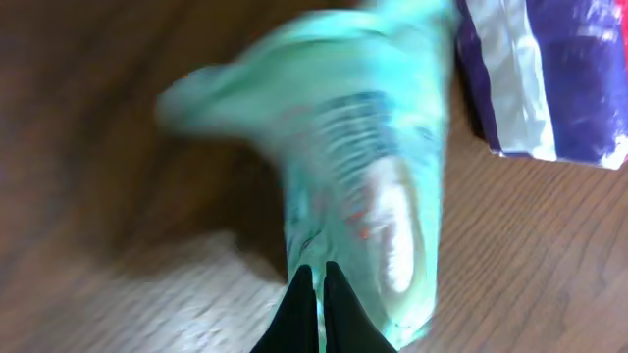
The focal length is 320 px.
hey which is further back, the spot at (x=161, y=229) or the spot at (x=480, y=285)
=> The spot at (x=480, y=285)
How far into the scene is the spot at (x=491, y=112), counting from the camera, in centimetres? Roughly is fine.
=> 13 cm
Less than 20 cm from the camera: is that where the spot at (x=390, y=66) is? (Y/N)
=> Y
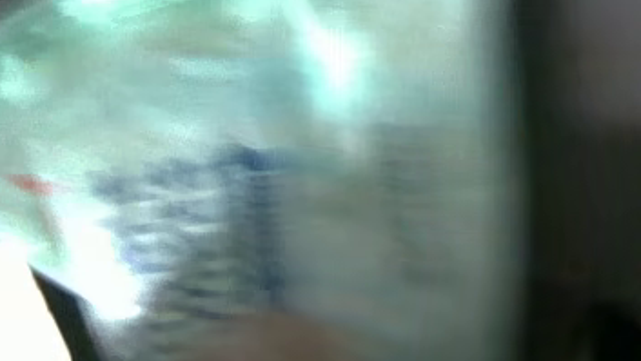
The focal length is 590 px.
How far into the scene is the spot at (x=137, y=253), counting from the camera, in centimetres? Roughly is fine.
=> 8 cm
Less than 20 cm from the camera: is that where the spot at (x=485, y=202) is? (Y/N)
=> Y
